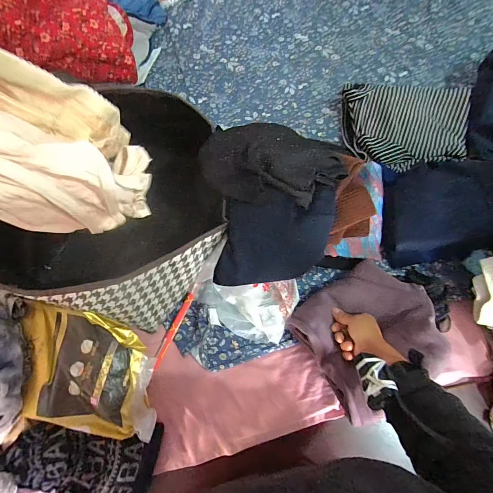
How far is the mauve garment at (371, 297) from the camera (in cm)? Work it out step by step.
Endpoints: (358, 264), (435, 376)
Physical size: about 24.3 cm
Apparent size = sqrt((435 - 358)^2 + (376 - 264)^2) = 136 px
Focal length: about 300 px
Depth = focal length * physical size / apparent size = 300 * 24.3 / 136 = 53.6 cm
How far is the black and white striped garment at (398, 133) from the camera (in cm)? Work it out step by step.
Endpoints: (341, 128), (467, 128)
Physical size: about 31.2 cm
Apparent size = 467 - 341 = 126 px
Depth = focal length * physical size / apparent size = 300 * 31.2 / 126 = 74.3 cm
